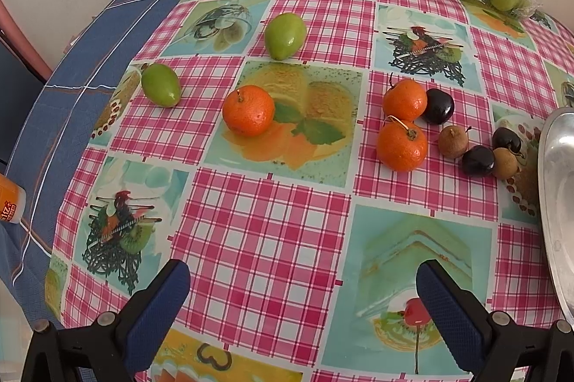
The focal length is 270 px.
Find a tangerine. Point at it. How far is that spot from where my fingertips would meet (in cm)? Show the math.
Where the fingertips would meet: at (301, 254), depth: about 13.1 cm
Tangerine: at (249, 105), depth: about 18.5 cm
Forward = object depth - fingertip depth = 18.5 - 13.1 = 5.4 cm
Right of the fingertips: about -3.8 cm
Down from the fingertips: about -9.3 cm
Total distance = sqrt(forward^2 + right^2 + down^2) = sqrt(5.4^2 + (-3.8)^2 + (-9.3)^2) = 11.4 cm
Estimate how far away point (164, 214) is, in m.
0.20
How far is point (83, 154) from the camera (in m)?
0.23
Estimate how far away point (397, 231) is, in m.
0.18
